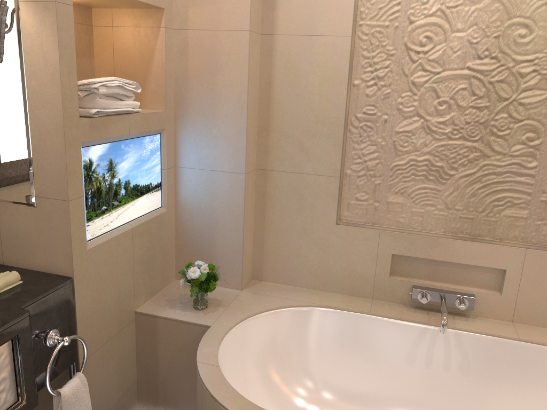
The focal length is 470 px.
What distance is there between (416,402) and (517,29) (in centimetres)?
165

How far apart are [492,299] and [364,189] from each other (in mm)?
776

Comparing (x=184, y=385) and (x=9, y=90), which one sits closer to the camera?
(x=9, y=90)

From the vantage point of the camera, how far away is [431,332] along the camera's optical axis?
2.15 metres

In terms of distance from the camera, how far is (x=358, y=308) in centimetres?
226

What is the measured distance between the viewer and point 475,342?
2.10 metres

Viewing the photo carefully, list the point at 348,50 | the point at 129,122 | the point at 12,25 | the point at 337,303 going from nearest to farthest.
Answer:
the point at 12,25, the point at 129,122, the point at 348,50, the point at 337,303

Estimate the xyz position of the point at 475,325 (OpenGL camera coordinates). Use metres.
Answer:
(0.92, -0.55, -2.15)

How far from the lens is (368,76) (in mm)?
2151

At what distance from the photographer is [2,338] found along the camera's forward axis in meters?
1.35

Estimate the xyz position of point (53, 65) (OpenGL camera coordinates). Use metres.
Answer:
(-0.71, 0.45, -1.52)

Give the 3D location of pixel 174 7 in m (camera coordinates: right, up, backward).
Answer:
(-0.45, 0.90, -2.15)

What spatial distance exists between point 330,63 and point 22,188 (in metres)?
1.38

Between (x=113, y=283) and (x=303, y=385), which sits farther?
(x=303, y=385)

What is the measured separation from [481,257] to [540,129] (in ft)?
2.00

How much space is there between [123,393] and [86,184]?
995 mm

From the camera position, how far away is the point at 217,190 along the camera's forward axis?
2.30 meters

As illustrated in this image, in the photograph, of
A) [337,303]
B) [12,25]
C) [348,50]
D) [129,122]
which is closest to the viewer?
[12,25]

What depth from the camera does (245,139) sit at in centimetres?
220

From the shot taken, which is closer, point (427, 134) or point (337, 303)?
point (427, 134)

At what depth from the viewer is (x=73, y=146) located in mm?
1624

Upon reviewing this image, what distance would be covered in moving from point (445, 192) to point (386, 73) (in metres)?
0.60

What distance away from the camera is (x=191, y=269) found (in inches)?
83.0
